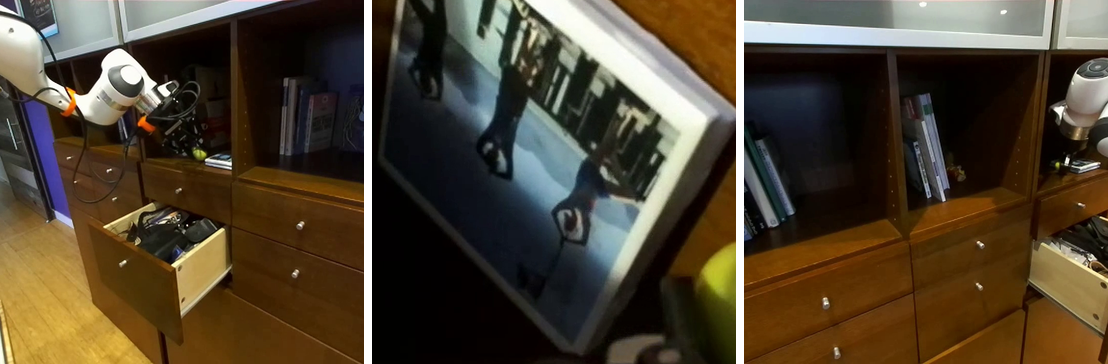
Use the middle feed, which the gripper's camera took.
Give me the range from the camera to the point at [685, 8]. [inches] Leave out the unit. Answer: 7.0
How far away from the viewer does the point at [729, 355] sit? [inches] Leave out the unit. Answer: 5.9
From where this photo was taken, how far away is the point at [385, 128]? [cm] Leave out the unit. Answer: 26.3
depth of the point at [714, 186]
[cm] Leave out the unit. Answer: 19.0
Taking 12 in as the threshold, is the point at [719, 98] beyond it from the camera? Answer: no
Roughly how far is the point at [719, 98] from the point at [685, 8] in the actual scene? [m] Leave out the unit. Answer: 0.024
